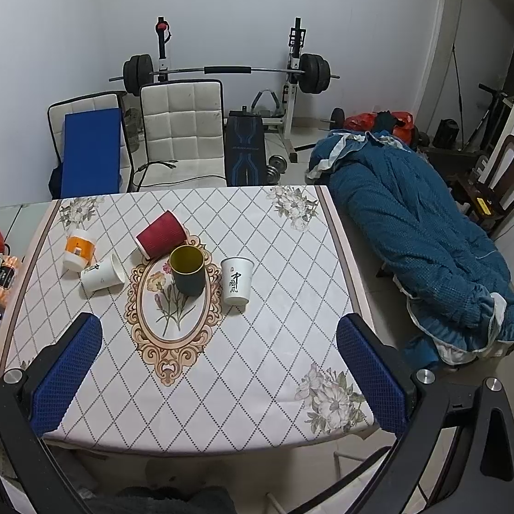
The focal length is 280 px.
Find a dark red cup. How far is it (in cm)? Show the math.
Pixel: (163, 235)
Endpoints: (141, 252), (180, 223)
Size in the image = sqrt((180 - 141)**2 + (252 - 223)**2) = 49 px
Real size ~ 11.2 cm
Depth = focal length * real size / size in the image = 280 * 11.2 / 49 = 64.0 cm
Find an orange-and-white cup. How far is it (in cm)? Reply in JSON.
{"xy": [81, 246], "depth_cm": 62.9}
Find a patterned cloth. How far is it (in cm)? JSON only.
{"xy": [452, 273], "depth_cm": 91.5}
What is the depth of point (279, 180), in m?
1.98
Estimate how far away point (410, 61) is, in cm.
185.5
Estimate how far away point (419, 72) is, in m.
1.93
